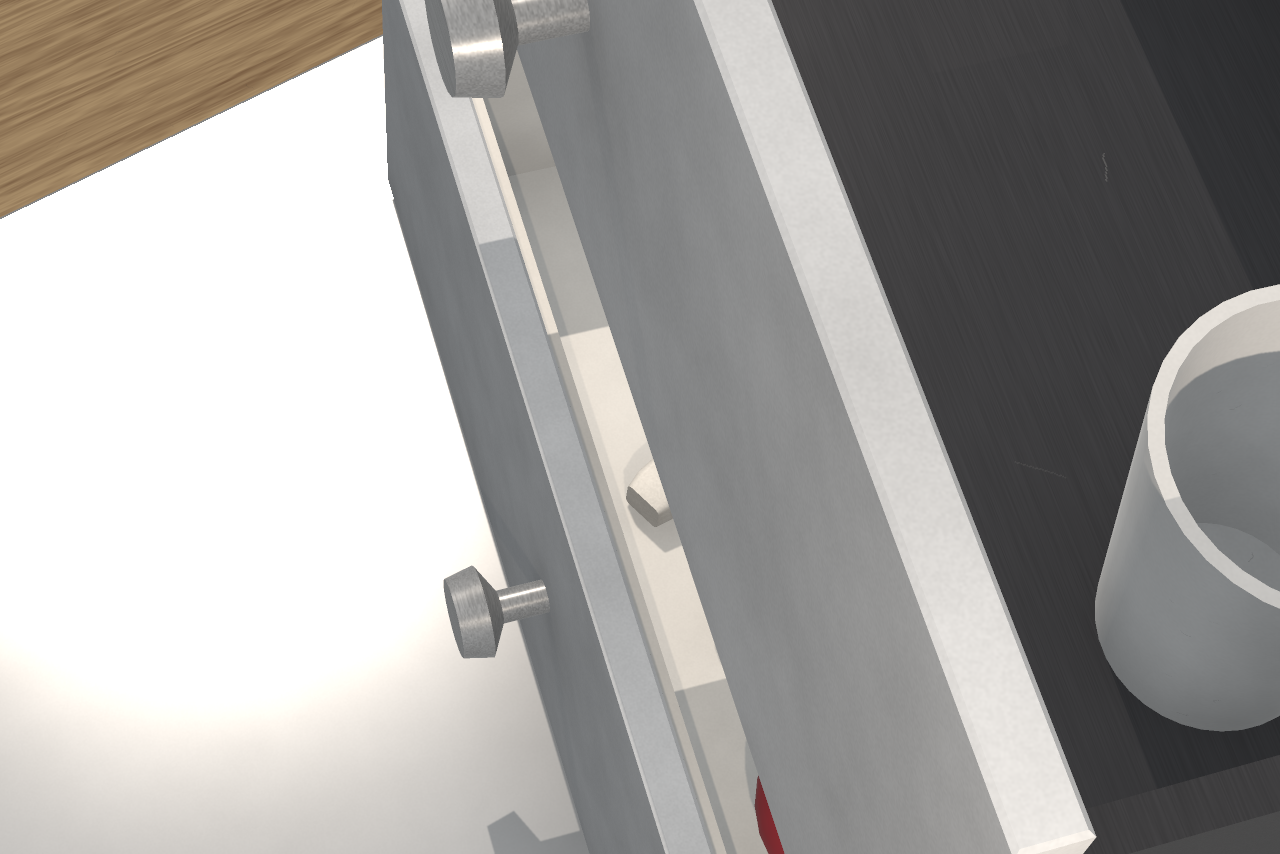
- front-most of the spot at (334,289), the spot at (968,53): The spot at (968,53)
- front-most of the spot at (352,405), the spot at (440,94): The spot at (440,94)
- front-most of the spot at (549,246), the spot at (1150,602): The spot at (1150,602)
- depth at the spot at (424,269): 84 centimeters
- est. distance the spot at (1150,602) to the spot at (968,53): 16 centimeters
